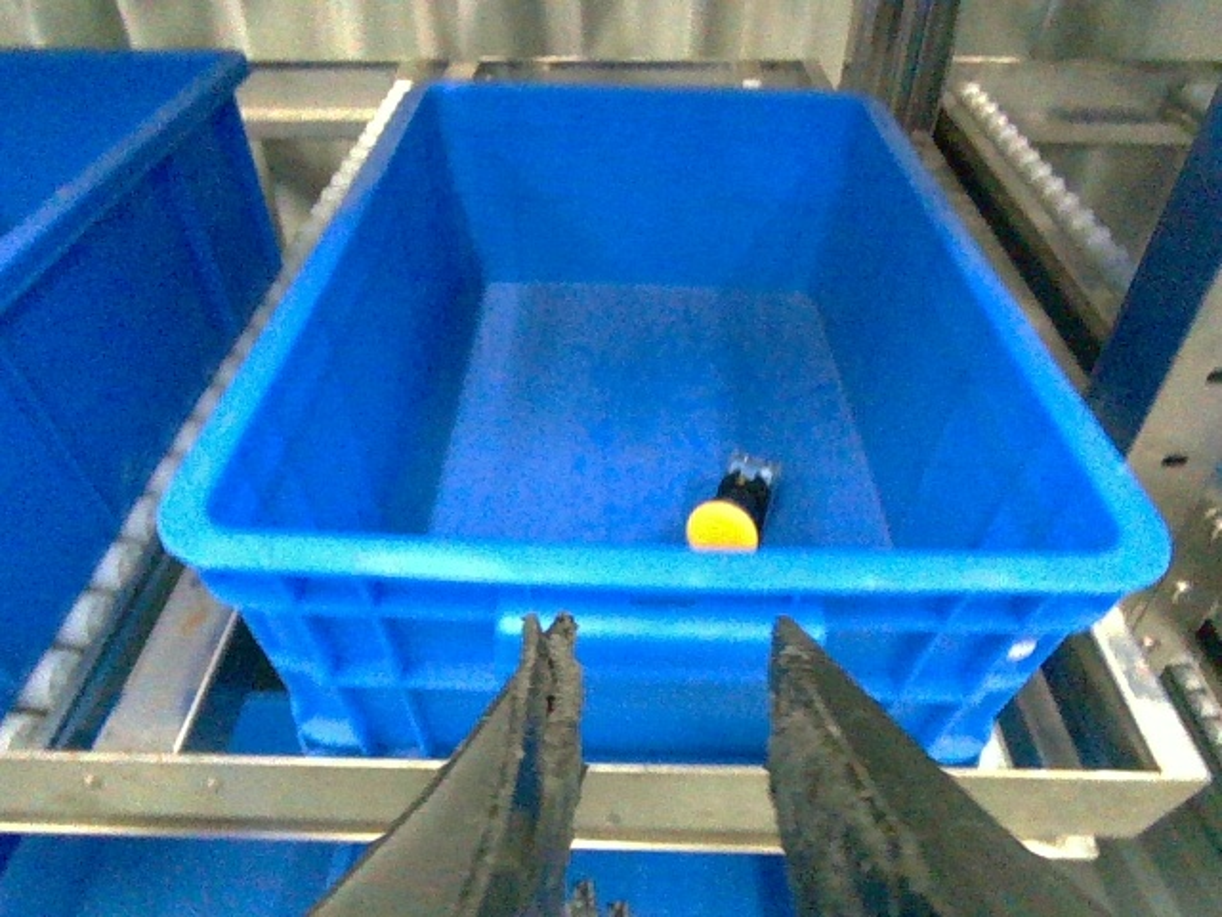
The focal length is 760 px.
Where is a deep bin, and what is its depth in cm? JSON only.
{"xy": [569, 295], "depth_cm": 65.6}
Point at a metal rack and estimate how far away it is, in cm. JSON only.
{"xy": [125, 782], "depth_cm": 34.4}
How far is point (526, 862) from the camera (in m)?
0.07
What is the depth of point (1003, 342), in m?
0.33
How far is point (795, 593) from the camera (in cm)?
23.8
